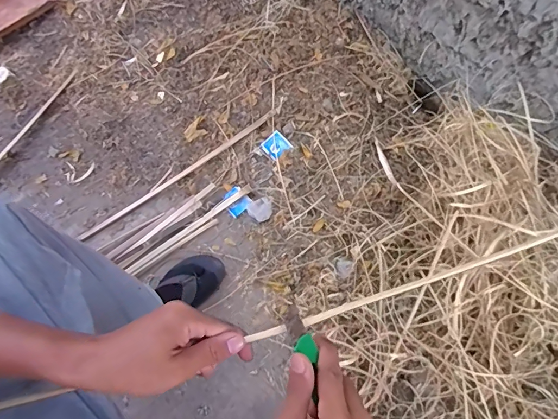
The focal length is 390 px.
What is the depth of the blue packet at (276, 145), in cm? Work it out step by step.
Edges: (266, 155), (285, 137)
Actual size ≈ 6.4 cm
Size in pixels = sqrt((285 - 266)^2 + (155 - 137)^2) = 26 px
Depth = focal length * actual size / size in pixels = 390 * 6.4 / 26 = 96.0 cm
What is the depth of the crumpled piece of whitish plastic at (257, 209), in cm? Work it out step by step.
Edges: (262, 196), (262, 222)
Actual size ≈ 6.0 cm
Size in pixels = 222 - 196 = 26 px
Depth = focal length * actual size / size in pixels = 390 * 6.0 / 26 = 90.0 cm
